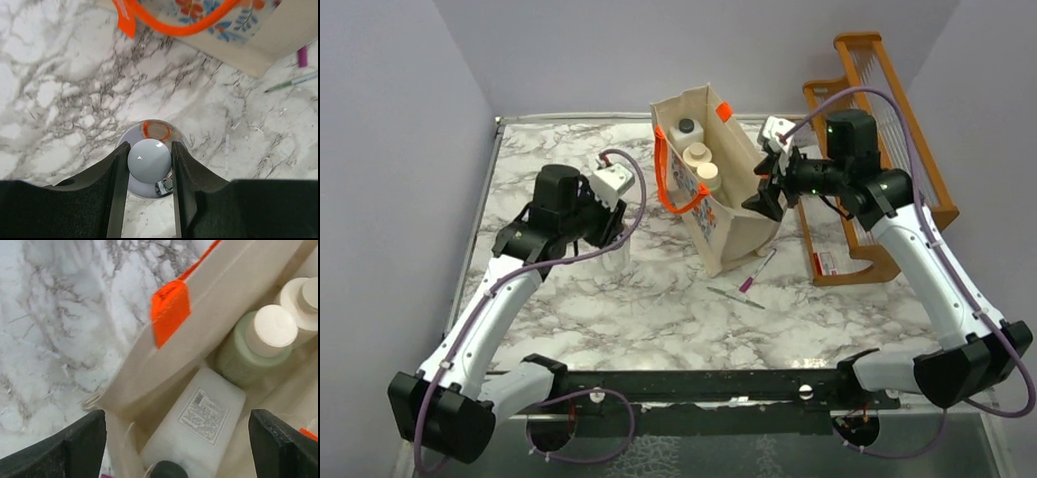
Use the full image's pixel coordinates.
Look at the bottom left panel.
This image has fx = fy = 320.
<question>What depth would a depth sensor at the camera report for the beige bottle near x=307, y=300?</question>
<answer>13.0 inches</answer>
<question>depth from camera for the olive-green bottle near x=260, y=341</question>
<answer>12.4 inches</answer>
<question>If I'm looking through this camera, how far away is the surface at x=62, y=363?</question>
<answer>17.9 inches</answer>
<question>How far away from the viewer does the surface at x=118, y=388 sit?</question>
<answer>8.0 inches</answer>
